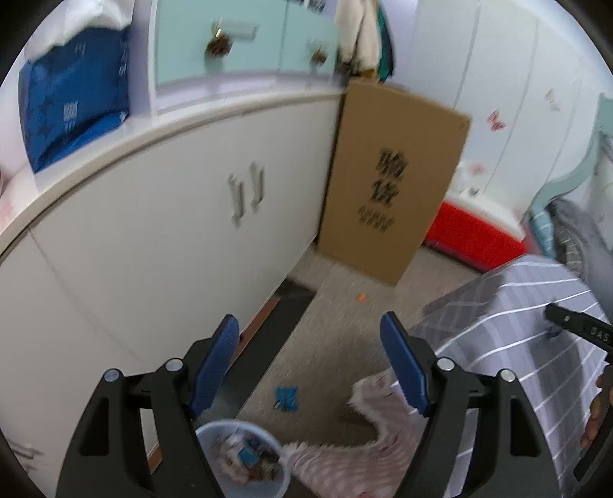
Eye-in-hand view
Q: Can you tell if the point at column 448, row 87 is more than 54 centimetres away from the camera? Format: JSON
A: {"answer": true}
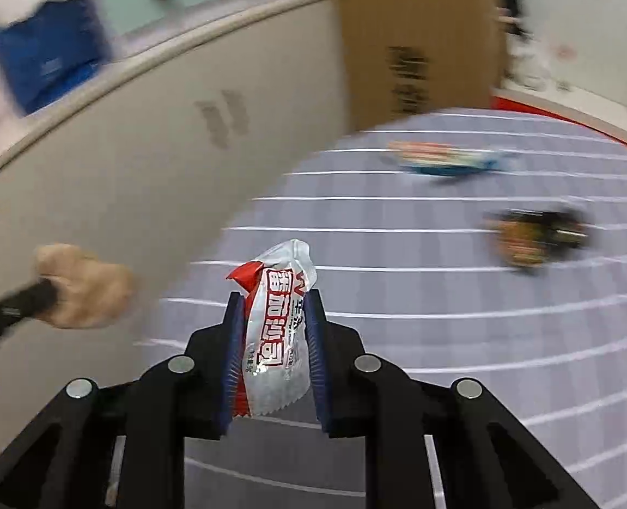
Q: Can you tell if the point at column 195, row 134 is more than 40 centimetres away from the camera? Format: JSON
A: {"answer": true}
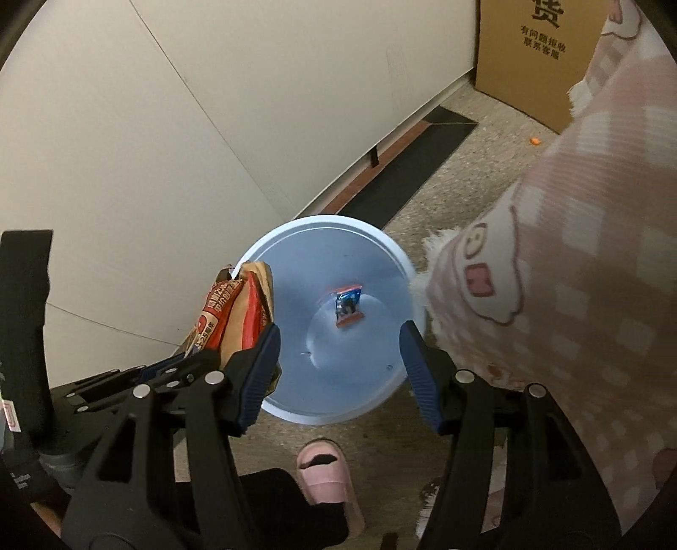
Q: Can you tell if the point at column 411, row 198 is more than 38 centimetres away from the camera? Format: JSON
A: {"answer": true}
